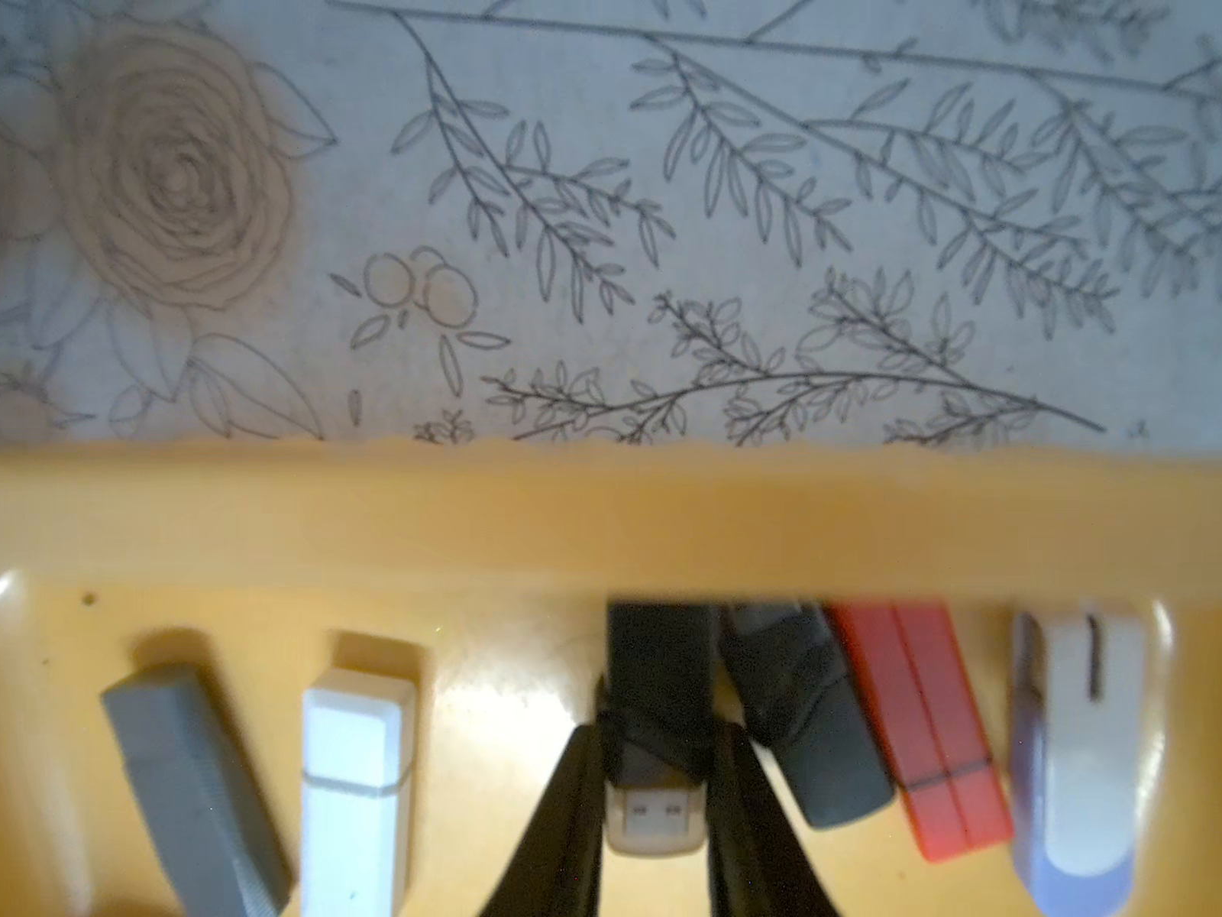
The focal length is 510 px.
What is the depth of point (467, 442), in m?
0.092
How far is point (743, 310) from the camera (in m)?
0.085
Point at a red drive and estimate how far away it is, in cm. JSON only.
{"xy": [900, 641], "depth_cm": 8.8}
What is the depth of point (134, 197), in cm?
8.6
